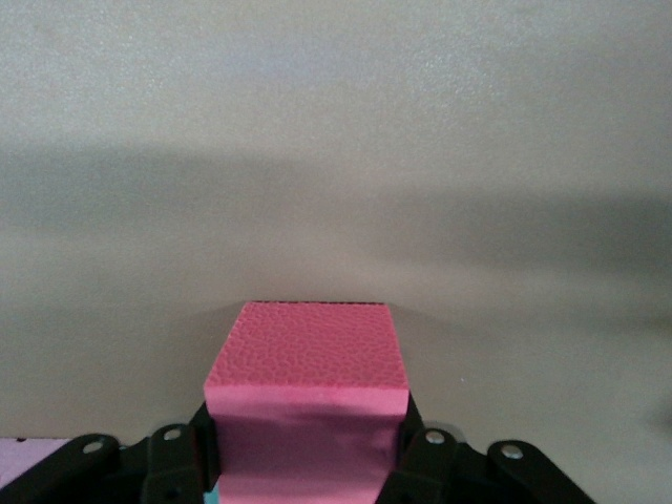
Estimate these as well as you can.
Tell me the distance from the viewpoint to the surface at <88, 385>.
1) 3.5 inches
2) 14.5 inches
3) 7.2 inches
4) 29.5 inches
3)

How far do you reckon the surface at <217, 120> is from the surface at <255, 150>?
0.7 inches.

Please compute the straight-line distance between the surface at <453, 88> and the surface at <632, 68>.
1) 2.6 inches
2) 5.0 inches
1)

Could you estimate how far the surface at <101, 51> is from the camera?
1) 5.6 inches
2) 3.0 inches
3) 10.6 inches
1)

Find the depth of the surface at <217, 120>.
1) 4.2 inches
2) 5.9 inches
2)

